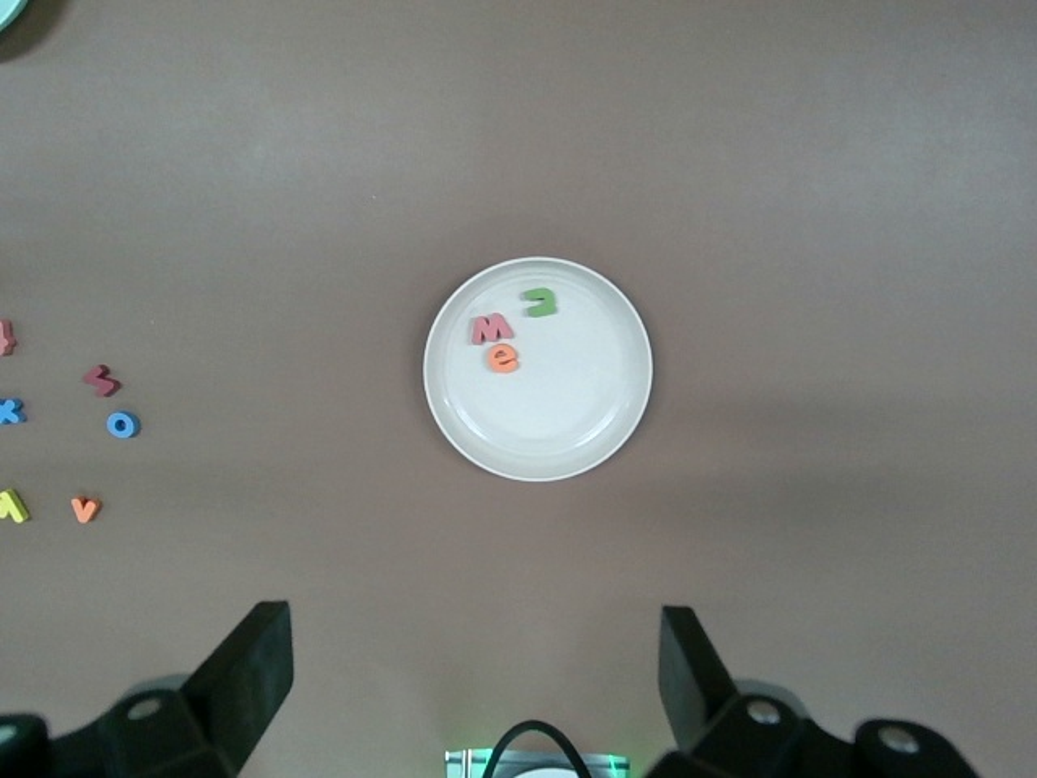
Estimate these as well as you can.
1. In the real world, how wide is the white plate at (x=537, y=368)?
roughly 19.8 cm
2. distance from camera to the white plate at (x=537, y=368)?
roughly 56.4 cm
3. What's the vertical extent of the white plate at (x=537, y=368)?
roughly 1.7 cm
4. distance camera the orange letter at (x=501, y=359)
roughly 56.0 cm
